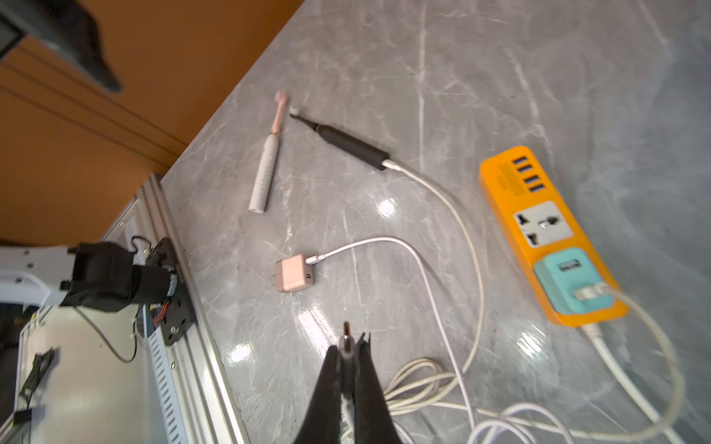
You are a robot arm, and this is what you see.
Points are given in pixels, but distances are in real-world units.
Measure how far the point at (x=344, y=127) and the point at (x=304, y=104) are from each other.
Close to 11.2 centimetres.

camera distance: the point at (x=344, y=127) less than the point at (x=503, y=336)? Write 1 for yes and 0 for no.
0

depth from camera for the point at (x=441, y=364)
Roughly 25.6 centimetres.

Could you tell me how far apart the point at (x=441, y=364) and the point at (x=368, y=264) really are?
Just about 12.8 centimetres.

